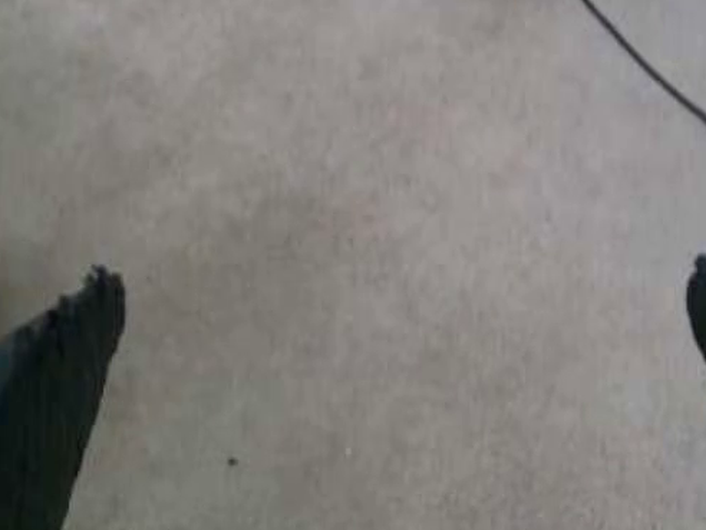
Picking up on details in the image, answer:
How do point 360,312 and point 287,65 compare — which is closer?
point 360,312

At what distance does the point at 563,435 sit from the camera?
584 mm

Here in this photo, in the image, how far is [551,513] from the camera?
1.778 feet

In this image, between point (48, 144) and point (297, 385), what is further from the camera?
point (48, 144)

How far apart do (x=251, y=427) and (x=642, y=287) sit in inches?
15.86

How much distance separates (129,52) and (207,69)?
9.3 centimetres

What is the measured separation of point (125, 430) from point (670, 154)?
0.655 metres

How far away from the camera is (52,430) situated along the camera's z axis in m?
0.096

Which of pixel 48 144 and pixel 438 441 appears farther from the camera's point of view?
pixel 48 144

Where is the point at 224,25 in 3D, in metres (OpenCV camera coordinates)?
(-0.159, -0.223, 0.880)

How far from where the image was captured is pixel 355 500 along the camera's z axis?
0.530 m

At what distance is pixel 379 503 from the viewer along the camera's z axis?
0.531m

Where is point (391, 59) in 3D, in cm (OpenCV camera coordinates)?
(4.7, -19.0, 87.6)

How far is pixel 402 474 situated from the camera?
0.546 m

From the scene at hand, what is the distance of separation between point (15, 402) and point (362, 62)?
805mm

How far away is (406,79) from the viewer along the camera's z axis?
2.807ft

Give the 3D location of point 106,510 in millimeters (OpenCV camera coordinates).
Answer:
(-178, 134, 503)

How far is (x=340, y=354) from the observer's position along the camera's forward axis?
1.994 feet

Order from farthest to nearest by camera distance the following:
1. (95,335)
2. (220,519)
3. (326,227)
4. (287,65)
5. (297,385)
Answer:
(287,65) > (326,227) > (297,385) > (220,519) > (95,335)

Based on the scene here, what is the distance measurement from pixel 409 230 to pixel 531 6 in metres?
0.429

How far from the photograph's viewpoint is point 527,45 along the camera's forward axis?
0.935 meters

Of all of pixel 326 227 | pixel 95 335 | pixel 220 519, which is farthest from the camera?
pixel 326 227

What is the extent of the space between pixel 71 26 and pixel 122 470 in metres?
0.485
